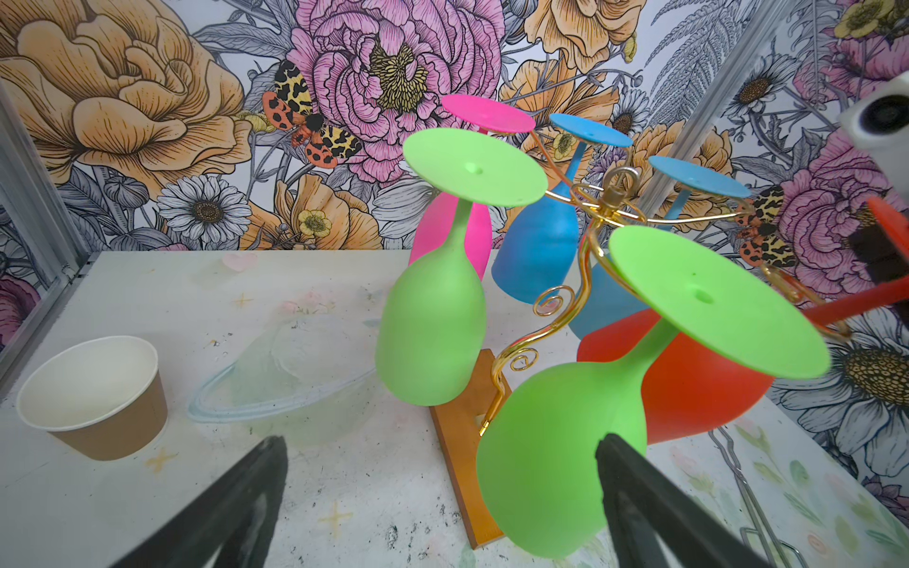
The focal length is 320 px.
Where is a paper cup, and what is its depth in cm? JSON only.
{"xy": [93, 397], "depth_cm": 31.3}
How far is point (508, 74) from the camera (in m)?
0.56
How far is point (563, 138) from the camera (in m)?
0.68
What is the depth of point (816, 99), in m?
0.59
